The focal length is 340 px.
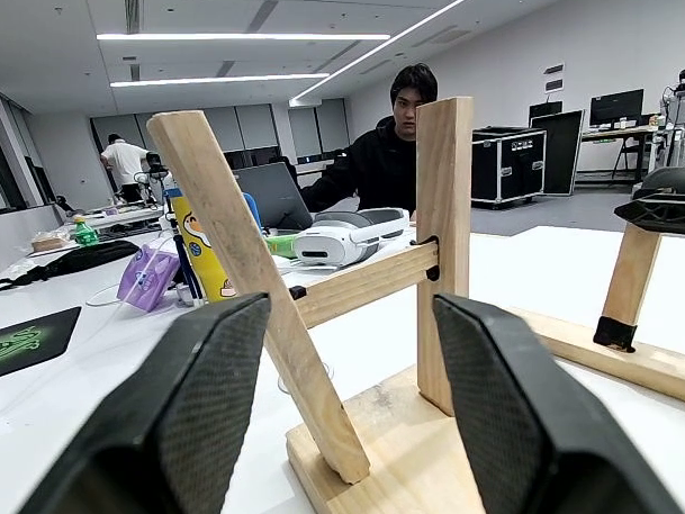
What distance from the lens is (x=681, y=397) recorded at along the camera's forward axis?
242 millimetres

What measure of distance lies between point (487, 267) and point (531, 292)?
12.2cm

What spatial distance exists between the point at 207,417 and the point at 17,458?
1.277ft

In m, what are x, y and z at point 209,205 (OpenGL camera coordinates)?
(-0.057, 0.022, -0.150)

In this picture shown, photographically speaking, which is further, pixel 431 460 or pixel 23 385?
pixel 23 385

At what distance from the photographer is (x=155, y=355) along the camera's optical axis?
6.3 cm

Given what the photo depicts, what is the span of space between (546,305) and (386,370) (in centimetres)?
22.5

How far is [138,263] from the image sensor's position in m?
0.61

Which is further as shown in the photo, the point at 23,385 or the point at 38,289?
the point at 38,289

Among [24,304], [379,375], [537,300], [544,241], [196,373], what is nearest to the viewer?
[196,373]

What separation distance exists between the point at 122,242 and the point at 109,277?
34.8cm

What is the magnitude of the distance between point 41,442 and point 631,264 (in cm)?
55.3

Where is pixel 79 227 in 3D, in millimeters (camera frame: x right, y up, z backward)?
(-905, 99, -1197)

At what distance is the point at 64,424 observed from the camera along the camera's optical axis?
33.8cm

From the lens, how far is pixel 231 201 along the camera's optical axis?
153 mm

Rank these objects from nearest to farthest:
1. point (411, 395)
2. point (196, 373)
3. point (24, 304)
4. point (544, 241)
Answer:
point (196, 373)
point (411, 395)
point (544, 241)
point (24, 304)

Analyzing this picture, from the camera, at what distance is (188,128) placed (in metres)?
0.14

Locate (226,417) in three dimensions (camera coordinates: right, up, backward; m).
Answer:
(-0.025, -0.034, -0.071)

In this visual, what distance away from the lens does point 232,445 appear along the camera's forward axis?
7.3cm

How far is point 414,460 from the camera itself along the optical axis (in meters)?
0.20

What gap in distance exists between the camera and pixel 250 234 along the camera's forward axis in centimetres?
15.8

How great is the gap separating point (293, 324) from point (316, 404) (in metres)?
0.05
